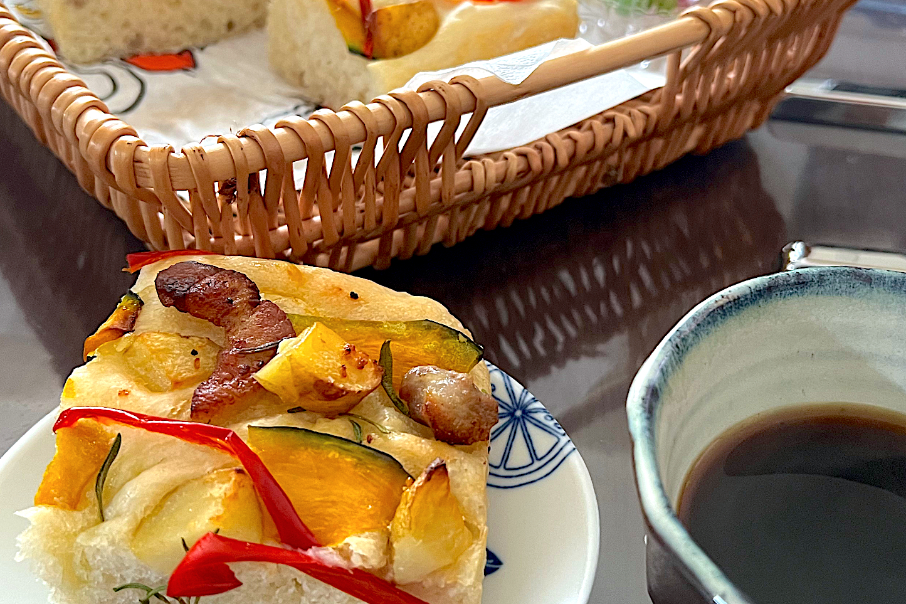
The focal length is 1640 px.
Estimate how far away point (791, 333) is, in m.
0.30
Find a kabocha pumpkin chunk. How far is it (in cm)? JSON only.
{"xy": [404, 341], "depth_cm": 33.2}
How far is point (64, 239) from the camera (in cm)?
43.0
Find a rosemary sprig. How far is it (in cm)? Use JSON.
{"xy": [103, 473], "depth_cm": 30.4}
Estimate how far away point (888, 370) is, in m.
0.31
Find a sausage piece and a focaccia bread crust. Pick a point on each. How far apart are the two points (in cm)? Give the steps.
Sausage piece: pixel (236, 322), depth ≈ 32.7 cm
Focaccia bread crust: pixel (173, 465), depth ≈ 30.4 cm
Offset across the image ≈ 2.6 cm
Depth offset = 32.7 − 30.4 = 2.3 cm
Total distance = √(offset across the image² + depth offset²) = √(2.6² + 2.3²) = 3.5 cm
